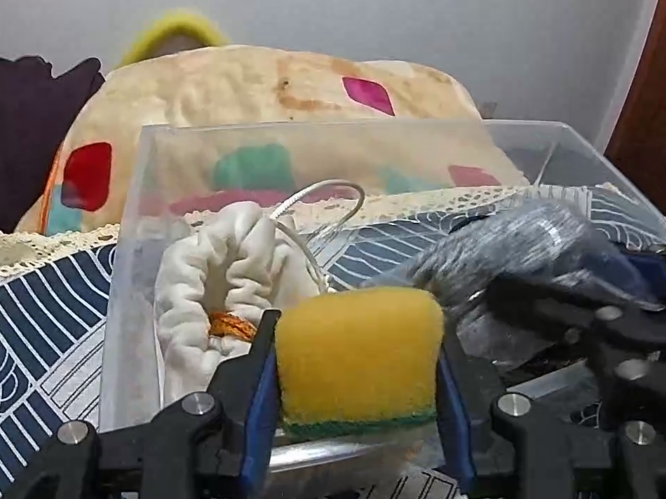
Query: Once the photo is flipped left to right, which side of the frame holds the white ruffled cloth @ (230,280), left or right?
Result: Right
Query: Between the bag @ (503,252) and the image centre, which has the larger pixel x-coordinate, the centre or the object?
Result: The object
